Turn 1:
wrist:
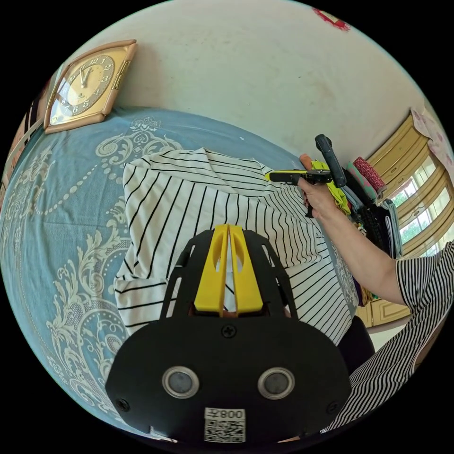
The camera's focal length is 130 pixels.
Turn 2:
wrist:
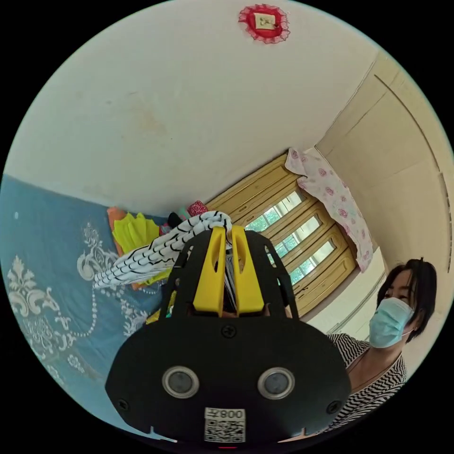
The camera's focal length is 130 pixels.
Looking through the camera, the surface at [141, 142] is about 60.9cm away.
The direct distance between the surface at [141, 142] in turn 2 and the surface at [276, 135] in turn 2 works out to 150.3cm.
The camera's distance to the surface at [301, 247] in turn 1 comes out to 41.3cm.
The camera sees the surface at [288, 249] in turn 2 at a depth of 189.5cm.
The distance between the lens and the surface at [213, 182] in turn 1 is 37.7cm.
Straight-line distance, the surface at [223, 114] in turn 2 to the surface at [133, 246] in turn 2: 115.9cm.
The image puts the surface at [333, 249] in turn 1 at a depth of 56.8cm.
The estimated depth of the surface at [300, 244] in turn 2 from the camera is 186.5cm.
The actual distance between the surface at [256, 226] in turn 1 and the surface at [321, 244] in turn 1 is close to 39.0cm.
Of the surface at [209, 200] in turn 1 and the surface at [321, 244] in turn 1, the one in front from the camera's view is the surface at [209, 200] in turn 1.
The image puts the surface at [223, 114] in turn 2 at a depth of 76.3cm.
